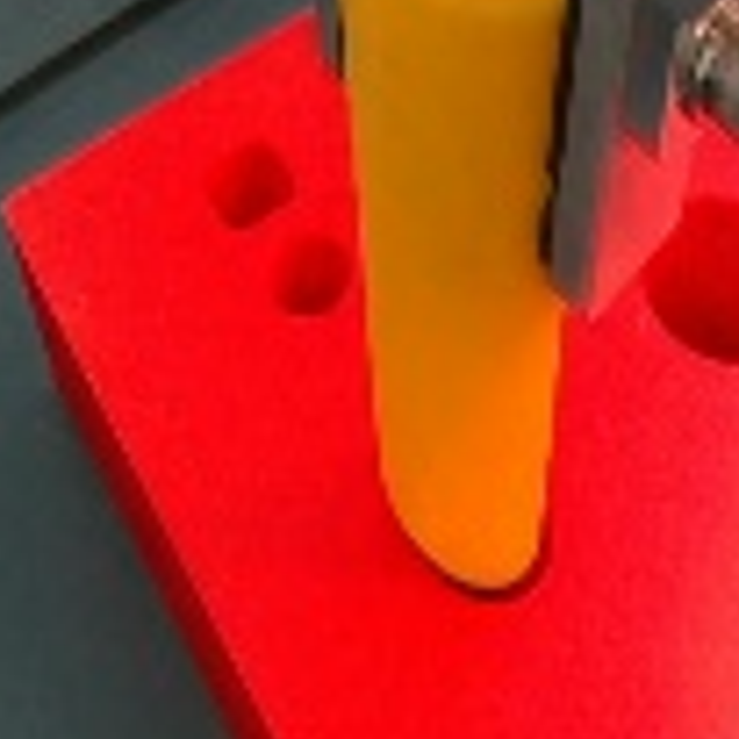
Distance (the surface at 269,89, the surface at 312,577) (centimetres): 10.0
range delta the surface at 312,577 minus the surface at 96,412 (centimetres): -3.2
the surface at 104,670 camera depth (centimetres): 25.3
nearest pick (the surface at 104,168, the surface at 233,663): surface at 233,663
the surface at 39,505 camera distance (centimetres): 27.4
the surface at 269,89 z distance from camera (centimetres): 26.7
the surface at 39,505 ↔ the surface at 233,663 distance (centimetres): 9.1
